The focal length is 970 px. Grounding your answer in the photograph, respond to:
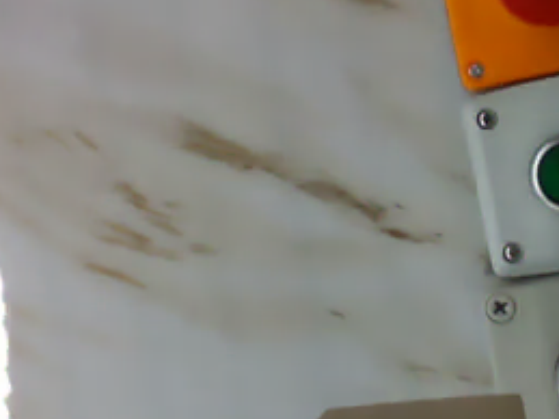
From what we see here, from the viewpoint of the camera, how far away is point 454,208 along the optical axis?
0.441 meters

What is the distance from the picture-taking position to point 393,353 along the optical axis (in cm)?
45.2

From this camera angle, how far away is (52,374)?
48.6 centimetres

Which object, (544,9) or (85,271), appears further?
(85,271)

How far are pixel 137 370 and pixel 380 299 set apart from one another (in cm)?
12.1

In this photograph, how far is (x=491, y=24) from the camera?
369mm

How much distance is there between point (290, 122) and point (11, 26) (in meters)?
0.136

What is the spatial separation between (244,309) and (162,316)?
3.9cm

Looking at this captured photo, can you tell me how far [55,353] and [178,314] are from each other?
0.203 feet

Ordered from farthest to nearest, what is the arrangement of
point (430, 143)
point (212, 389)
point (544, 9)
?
point (212, 389) > point (430, 143) > point (544, 9)

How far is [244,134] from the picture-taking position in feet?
1.504

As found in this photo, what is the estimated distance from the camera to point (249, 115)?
457 mm

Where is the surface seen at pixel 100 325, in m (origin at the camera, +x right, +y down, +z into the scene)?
(-0.083, 0.054, 0.479)

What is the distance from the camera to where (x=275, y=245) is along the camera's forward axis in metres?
0.460

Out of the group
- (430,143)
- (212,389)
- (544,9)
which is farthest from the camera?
(212,389)

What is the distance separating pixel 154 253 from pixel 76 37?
0.347 ft

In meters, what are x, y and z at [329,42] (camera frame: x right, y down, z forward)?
(0.023, -0.077, 0.447)

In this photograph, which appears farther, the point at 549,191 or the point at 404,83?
the point at 404,83

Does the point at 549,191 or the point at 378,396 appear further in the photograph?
the point at 378,396

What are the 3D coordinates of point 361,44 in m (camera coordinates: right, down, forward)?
(0.037, -0.076, 0.444)

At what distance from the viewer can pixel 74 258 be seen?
0.479 m

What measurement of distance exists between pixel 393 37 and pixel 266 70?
0.061 metres

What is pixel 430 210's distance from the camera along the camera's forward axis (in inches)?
17.46
